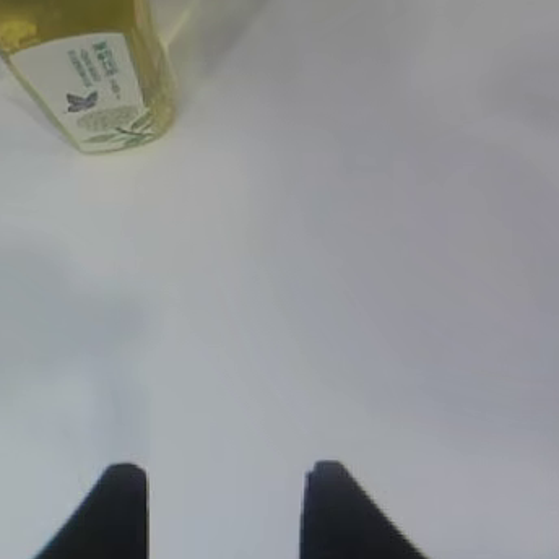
Question: Starting from the current fingertip position, how should the arm move in the gripper frame to reach the yellow bottle? Round it.
Answer: I'd say 0.06m to the left, 0.07m up and 0.20m forward.

